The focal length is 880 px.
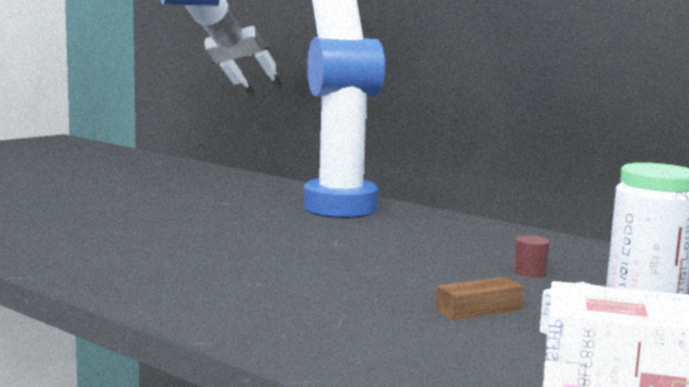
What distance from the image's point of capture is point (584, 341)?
0.480 meters

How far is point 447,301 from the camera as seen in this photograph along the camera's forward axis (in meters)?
0.756

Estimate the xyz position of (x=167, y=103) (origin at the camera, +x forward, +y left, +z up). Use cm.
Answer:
(175.8, 34.6, 17.7)

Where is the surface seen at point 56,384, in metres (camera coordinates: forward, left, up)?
(1.758, 0.562, -0.373)

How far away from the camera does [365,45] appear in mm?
1083

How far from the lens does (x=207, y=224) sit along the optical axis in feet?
3.434

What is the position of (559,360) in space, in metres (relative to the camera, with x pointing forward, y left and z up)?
(0.486, -0.120, -0.093)

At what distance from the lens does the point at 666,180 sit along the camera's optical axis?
762 mm

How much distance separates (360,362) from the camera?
65.6 centimetres

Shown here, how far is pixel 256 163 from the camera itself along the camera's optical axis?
1628 mm

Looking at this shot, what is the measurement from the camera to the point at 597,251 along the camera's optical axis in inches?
38.66

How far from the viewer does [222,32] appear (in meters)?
1.362
